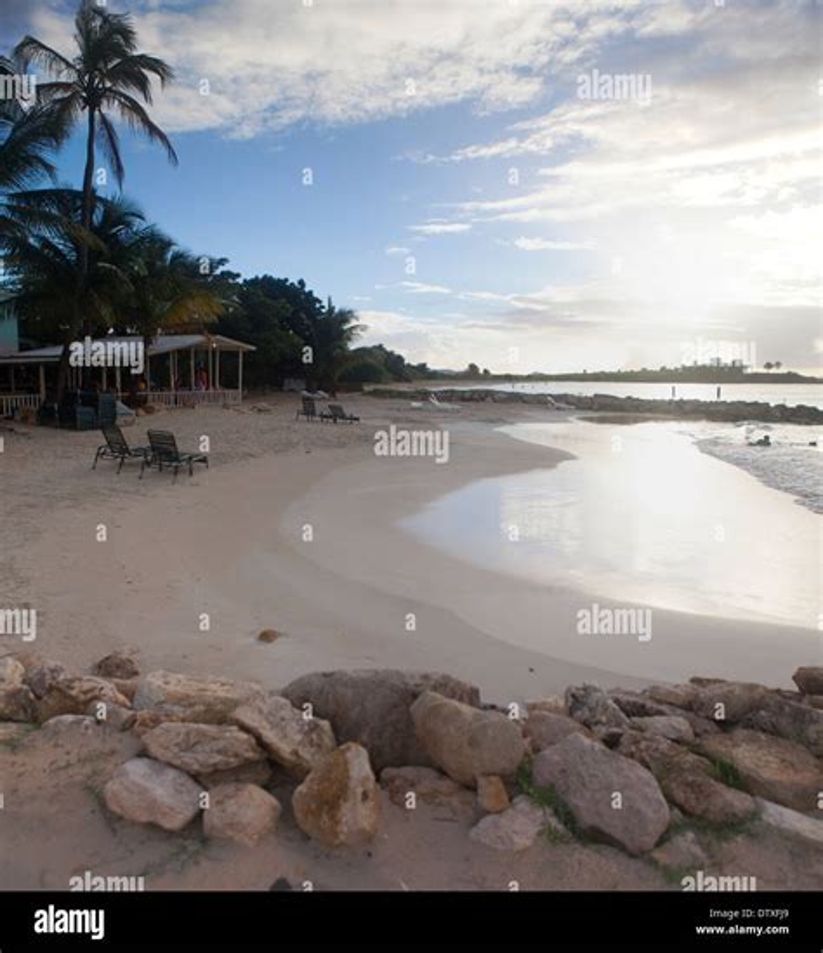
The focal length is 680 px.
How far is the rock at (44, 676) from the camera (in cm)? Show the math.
Endpoints: (32, 692), (62, 665)
Real size ~ 25.8 cm
Size in the image = sqrt((62 - 32)**2 + (692 - 665)**2) = 40 px
Depth = focal length * real size / size in the image = 680 * 25.8 / 40 = 438.6 cm
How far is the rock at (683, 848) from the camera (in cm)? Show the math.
Endpoints: (651, 854), (707, 854)
Real size ~ 26.1 cm
Size in the image = 707 - 651 = 56 px
Depth = focal length * real size / size in the image = 680 * 26.1 / 56 = 316.9 cm
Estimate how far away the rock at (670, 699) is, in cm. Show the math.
Endpoints: (644, 690), (694, 703)
Real size ~ 35.8 cm
Size in the image = sqrt((694 - 644)**2 + (703 - 690)**2) = 52 px
Depth = focal length * real size / size in the image = 680 * 35.8 / 52 = 468.2 cm
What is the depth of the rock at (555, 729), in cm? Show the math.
Endpoints: (529, 746), (582, 727)
Real size ~ 32.8 cm
Size in the image = sqrt((582 - 529)**2 + (746 - 727)**2) = 56 px
Depth = focal length * real size / size in the image = 680 * 32.8 / 56 = 398.3 cm
